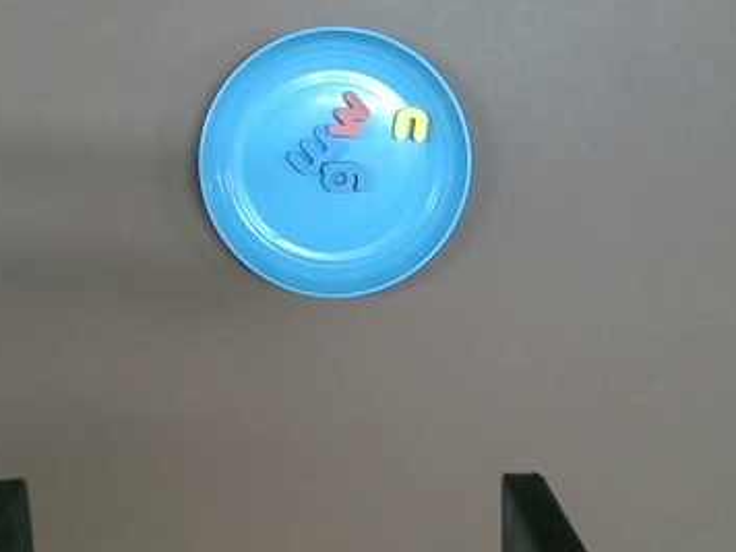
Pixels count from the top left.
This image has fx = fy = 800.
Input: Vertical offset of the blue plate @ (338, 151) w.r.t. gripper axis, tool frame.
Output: 41 mm up
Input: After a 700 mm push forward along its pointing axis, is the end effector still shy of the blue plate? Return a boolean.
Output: false
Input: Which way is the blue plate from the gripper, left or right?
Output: right
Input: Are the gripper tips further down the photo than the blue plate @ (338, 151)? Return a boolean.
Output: true
